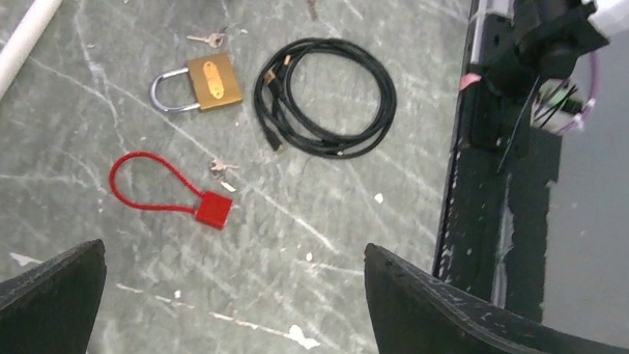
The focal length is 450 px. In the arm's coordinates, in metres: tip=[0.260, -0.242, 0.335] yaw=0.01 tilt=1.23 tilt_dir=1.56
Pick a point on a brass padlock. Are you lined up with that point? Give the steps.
Brass padlock: at (211, 71)
Where the gripper would land, going straight down: (229, 324)
Error right in the image ≈ -0.028 m
Error up in the image ≈ 0.281 m
Image right, in the arm's axes = (cos(yaw), sin(yaw)) = (cos(0.01), sin(0.01)) = (1.000, 0.010)
Image up, in the arm's axes = (-sin(yaw), cos(yaw)) = (-0.010, 1.000)
Move = error right * image right + error up * image up = -0.028 * (1.000, 0.010) + 0.281 * (-0.010, 1.000) = (-0.031, 0.281) m
New position = tip + move = (0.260, -0.242) + (-0.031, 0.281) = (0.229, 0.039) m
Distance to move = sqrt((-0.031)^2 + 0.281^2) = 0.283 m
Lined up (within 0.02 m)? 0.283 >= 0.02, so no
